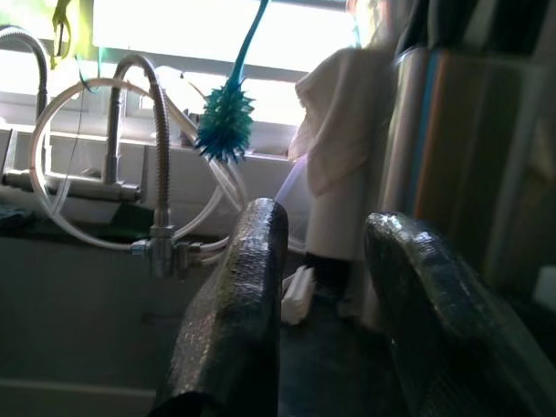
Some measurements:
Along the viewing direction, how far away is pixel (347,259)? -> Approximately 434 millimeters
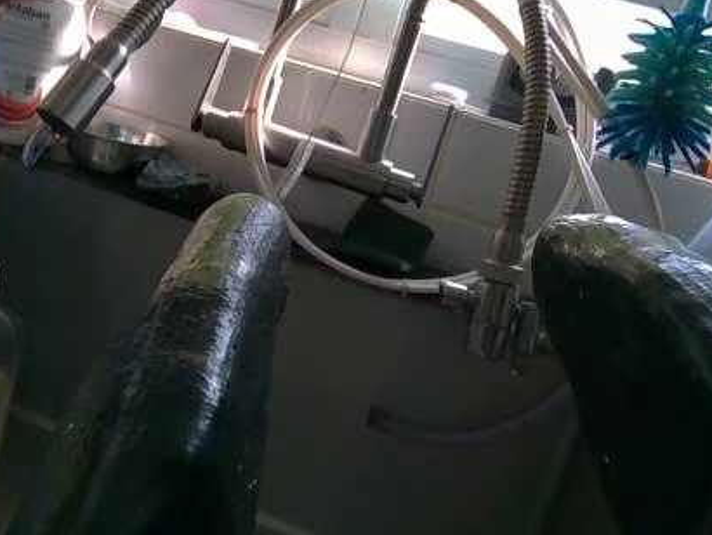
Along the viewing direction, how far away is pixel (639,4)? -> Approximately 513 millimeters
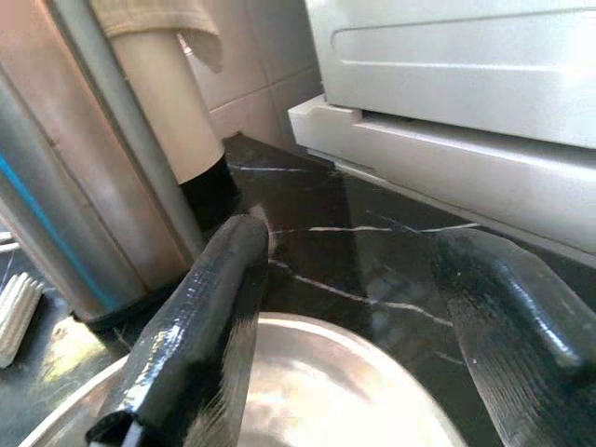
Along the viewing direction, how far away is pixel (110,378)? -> Approximately 172 millimeters
